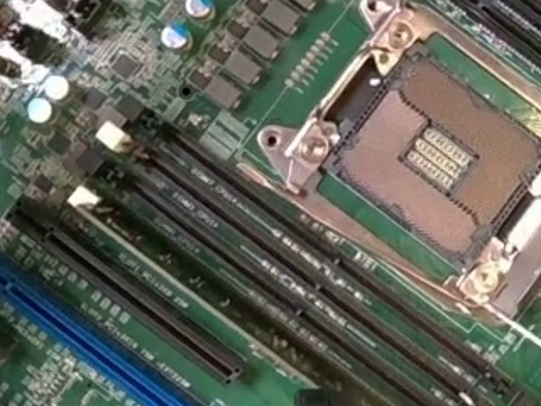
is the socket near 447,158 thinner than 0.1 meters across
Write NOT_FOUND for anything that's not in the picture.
yes
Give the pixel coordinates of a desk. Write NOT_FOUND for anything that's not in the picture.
NOT_FOUND
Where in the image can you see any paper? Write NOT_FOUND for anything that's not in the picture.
NOT_FOUND
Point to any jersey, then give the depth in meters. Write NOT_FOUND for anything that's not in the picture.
NOT_FOUND
